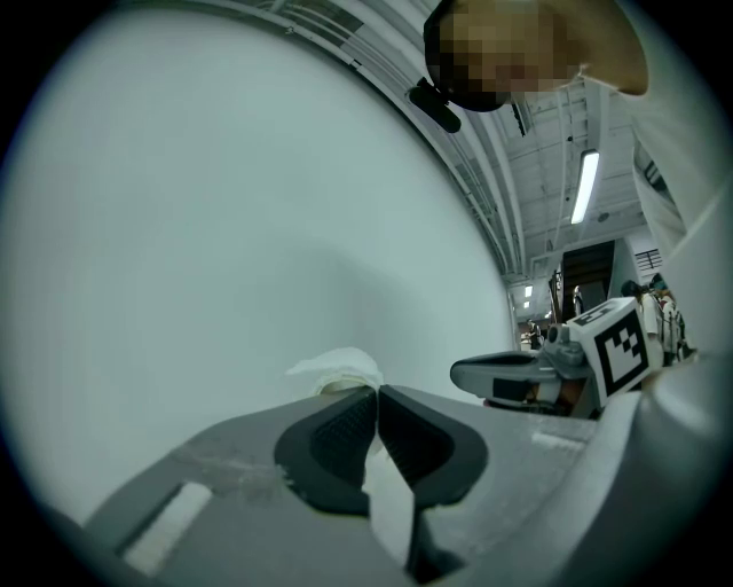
nearer the camera, point (239,292) or point (400,164):
point (239,292)
camera-to-point (250,407) distance (centimetres):
17
z offset point (503,174) from point (223,318) (centimetres):
92
